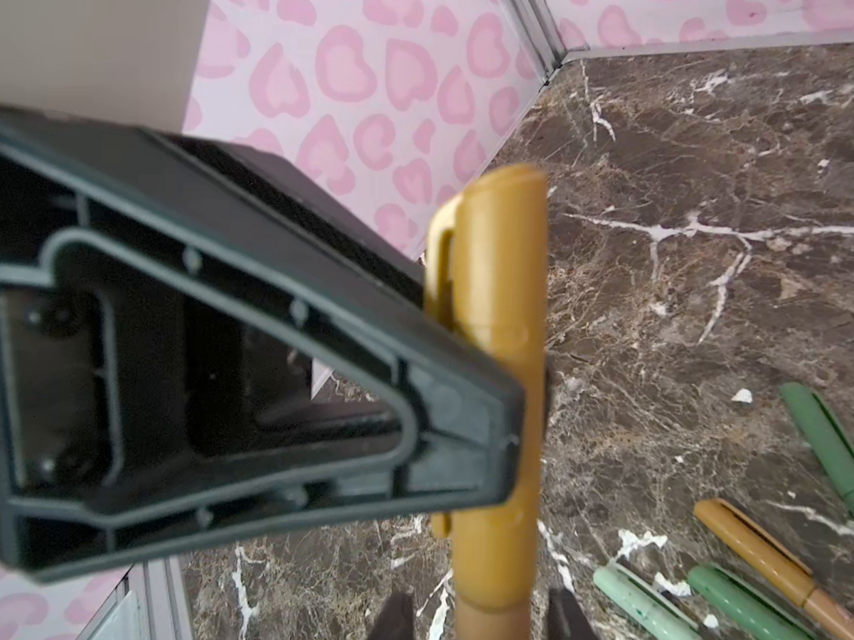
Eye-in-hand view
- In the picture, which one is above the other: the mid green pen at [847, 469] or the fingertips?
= the mid green pen at [847, 469]
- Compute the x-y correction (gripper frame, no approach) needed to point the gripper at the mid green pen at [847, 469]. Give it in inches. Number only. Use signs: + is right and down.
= (7.2, 3.3)
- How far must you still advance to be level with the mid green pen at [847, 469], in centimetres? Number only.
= 11.1
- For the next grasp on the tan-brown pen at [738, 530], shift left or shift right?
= right
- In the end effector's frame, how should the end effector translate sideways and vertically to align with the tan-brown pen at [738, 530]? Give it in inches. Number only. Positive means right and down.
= (5.4, 4.7)
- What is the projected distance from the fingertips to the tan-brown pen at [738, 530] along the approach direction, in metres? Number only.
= 0.107
